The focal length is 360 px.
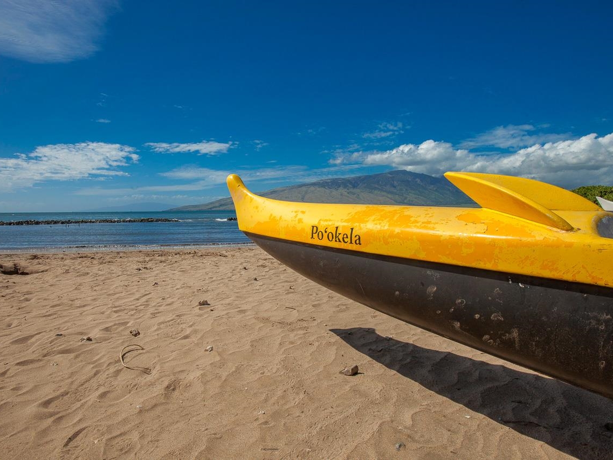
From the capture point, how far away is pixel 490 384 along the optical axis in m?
2.72

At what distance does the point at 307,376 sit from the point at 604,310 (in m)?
1.96

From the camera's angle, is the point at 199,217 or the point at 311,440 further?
the point at 199,217

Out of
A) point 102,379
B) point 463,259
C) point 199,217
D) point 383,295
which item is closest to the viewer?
point 463,259

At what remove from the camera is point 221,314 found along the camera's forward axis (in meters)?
4.23

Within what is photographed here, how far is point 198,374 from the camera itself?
2.74 m

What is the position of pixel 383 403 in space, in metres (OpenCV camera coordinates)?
(0.52, 1.17, 2.41)

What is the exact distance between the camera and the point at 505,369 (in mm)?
2969

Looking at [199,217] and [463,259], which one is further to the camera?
[199,217]

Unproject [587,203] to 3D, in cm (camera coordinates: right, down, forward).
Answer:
(175, -16, 223)

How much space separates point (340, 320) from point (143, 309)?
2.50m

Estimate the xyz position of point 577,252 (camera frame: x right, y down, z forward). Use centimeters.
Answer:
(114, 10, 150)

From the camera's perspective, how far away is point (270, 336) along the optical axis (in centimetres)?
356

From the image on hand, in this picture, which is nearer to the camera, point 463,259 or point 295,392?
point 463,259

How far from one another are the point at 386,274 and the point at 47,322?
3.96 meters

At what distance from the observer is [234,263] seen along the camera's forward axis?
8.47m

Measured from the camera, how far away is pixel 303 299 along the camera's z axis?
16.4 ft

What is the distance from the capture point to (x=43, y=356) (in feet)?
10.2

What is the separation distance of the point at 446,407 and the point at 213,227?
30203 mm

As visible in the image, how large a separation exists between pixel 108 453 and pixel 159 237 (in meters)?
19.7

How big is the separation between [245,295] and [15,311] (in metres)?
2.85

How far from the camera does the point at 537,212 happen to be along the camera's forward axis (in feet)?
5.56

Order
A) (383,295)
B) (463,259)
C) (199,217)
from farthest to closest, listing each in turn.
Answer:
(199,217) → (383,295) → (463,259)
